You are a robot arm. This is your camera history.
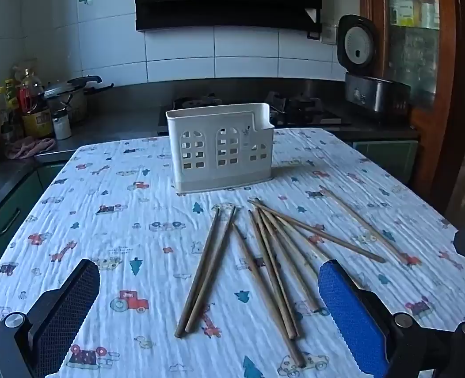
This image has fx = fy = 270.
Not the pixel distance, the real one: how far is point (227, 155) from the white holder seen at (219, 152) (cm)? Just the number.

1.7

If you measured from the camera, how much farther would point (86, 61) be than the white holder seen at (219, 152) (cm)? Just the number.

59.7

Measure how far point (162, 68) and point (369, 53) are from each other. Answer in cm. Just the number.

108.3

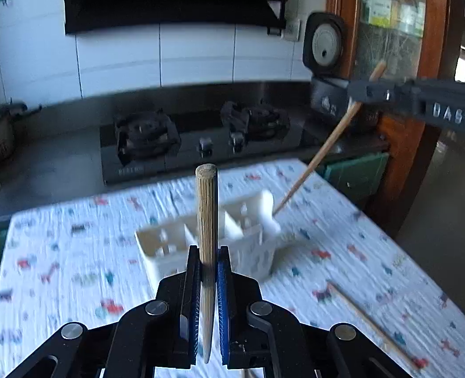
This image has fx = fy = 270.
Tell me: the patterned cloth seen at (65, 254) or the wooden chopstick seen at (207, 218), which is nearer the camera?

wooden chopstick

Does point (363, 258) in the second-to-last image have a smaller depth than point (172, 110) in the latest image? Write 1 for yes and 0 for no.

1

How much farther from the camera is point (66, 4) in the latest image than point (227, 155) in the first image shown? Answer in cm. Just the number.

15.8

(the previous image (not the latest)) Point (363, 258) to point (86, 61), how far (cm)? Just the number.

135.6

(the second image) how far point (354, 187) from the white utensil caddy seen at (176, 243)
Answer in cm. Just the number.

88.5

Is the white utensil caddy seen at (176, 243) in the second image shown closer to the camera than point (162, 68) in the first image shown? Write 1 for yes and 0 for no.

1

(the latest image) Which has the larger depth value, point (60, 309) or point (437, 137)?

point (437, 137)

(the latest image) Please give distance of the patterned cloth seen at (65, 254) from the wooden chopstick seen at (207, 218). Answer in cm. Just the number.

47.1

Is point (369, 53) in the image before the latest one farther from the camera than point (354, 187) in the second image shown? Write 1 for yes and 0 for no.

1

